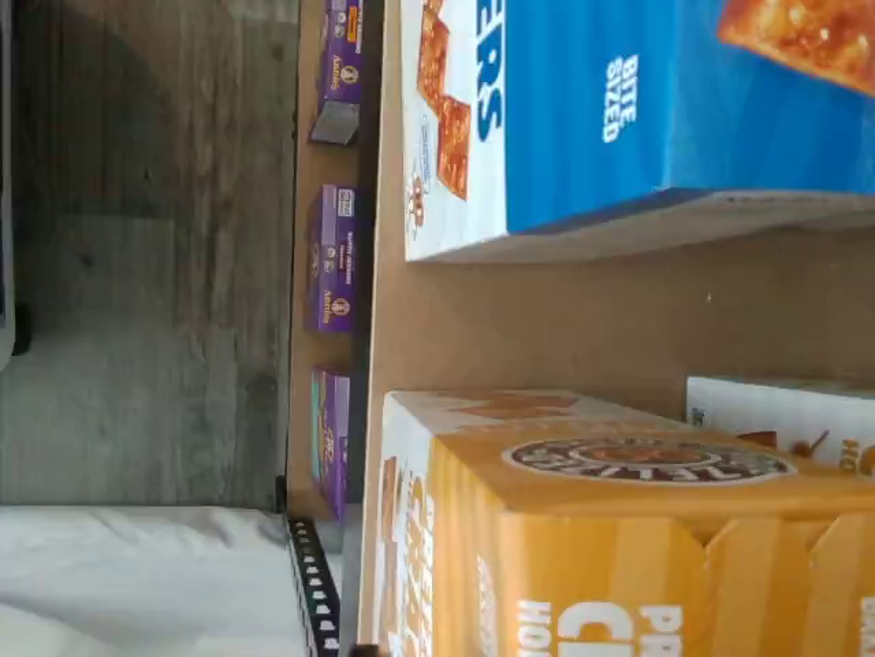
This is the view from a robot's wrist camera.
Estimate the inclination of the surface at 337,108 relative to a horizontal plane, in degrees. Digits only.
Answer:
90
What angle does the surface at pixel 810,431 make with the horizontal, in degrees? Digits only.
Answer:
89
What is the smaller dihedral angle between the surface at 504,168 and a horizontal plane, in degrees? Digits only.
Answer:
90
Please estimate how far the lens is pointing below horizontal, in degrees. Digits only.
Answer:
77
